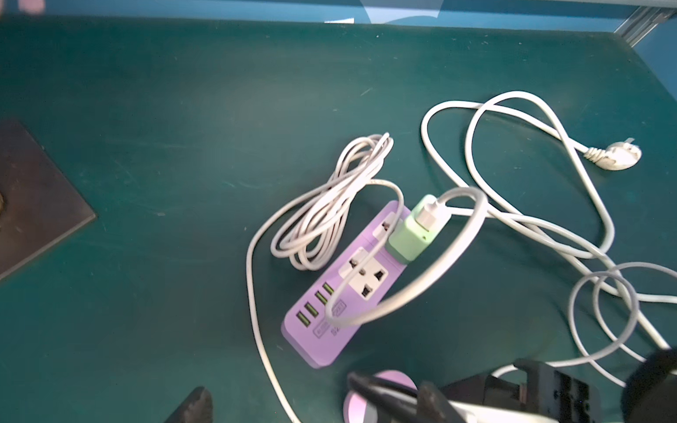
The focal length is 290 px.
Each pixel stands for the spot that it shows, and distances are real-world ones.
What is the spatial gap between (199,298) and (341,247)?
134 millimetres

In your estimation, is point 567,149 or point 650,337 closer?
point 650,337

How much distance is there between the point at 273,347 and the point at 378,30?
423 mm

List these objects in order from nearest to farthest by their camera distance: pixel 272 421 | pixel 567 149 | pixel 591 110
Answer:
pixel 272 421
pixel 567 149
pixel 591 110

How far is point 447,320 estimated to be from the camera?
279mm

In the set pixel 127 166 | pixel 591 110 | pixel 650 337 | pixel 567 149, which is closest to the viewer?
pixel 127 166

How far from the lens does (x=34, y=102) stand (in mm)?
277

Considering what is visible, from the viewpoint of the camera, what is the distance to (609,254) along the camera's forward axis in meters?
0.358

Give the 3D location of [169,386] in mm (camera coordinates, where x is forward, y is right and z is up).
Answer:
(205, -127, -123)

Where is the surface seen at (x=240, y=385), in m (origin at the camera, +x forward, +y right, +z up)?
(0.217, -0.076, -0.126)

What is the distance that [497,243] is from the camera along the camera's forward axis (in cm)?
32.9

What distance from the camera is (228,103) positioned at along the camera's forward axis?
0.330m

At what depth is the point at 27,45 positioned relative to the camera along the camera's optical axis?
0.996 feet

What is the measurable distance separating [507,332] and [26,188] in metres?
0.456

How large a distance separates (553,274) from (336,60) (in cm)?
34.5

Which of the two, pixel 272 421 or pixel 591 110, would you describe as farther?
pixel 591 110

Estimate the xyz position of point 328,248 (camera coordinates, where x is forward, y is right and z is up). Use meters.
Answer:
(0.275, -0.011, -0.033)

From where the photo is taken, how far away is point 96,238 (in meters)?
0.237

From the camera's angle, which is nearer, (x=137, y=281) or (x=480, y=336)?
(x=137, y=281)

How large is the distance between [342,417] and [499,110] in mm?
395

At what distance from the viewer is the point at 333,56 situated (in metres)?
0.401

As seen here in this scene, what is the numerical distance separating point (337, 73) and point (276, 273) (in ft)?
0.853

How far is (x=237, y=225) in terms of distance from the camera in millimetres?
271
